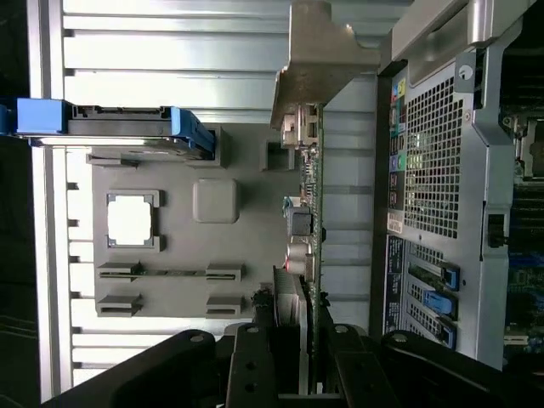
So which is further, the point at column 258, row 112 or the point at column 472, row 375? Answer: It would be the point at column 258, row 112.
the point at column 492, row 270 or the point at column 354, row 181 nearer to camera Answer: The point at column 492, row 270, by the look of it.
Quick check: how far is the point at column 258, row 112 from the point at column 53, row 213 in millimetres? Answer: Just about 249 mm.
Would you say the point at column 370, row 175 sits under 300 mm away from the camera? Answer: no
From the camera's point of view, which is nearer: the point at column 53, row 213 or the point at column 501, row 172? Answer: The point at column 501, row 172 is nearer the lens.
